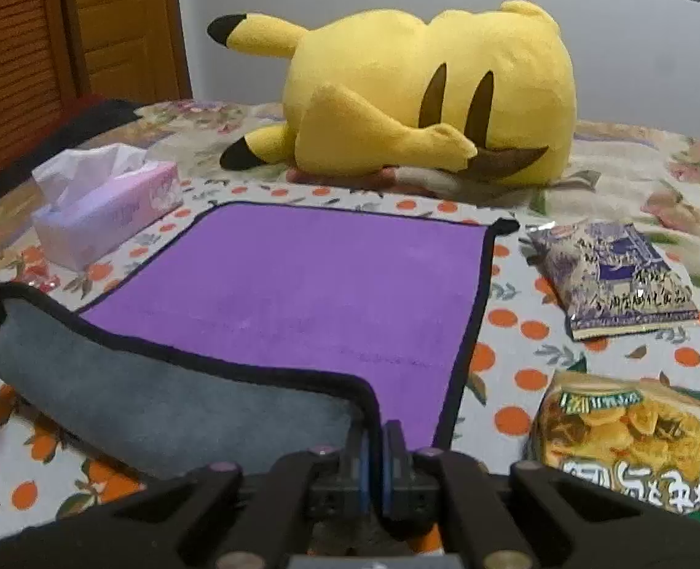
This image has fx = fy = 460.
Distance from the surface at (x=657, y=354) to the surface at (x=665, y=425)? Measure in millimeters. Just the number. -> 116
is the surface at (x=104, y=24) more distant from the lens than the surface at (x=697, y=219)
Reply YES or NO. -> YES
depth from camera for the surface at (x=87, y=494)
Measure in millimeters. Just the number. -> 200
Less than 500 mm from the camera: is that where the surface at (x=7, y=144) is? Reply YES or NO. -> NO
